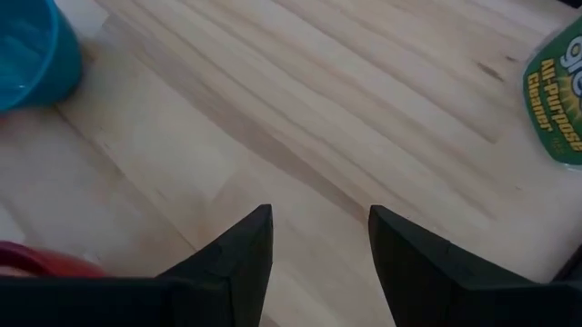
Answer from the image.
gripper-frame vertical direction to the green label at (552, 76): Up.
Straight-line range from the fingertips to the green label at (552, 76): 21 cm.
